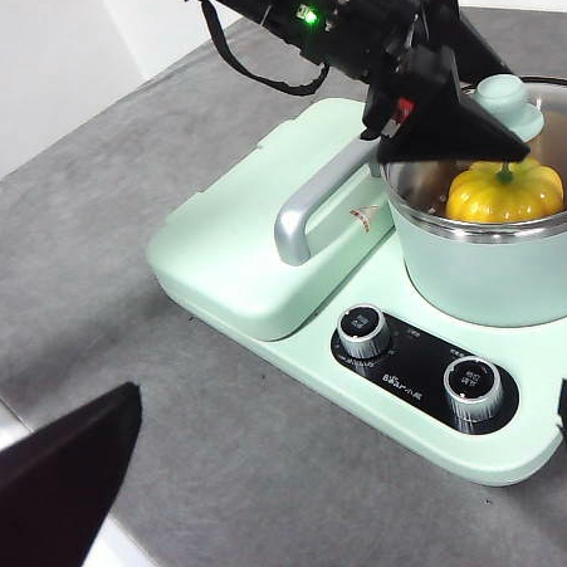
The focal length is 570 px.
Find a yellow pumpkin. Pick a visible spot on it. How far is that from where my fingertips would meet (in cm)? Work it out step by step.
Where the fingertips would meet: pixel (354, 399), depth ≈ 12.3 cm
Yellow pumpkin: pixel (494, 192), depth ≈ 39.1 cm
Ahead = object depth - fingertip depth = 39.1 - 12.3 = 26.8 cm
Right of the fingertips ≈ 9.9 cm
Down from the fingertips ≈ -7.8 cm
Total distance = √(ahead² + right² + down²) = √(26.8² + 9.9² + (-7.8)²) = 29.6 cm
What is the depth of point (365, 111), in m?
0.34
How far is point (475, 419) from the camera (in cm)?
33.2
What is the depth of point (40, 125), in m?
1.46
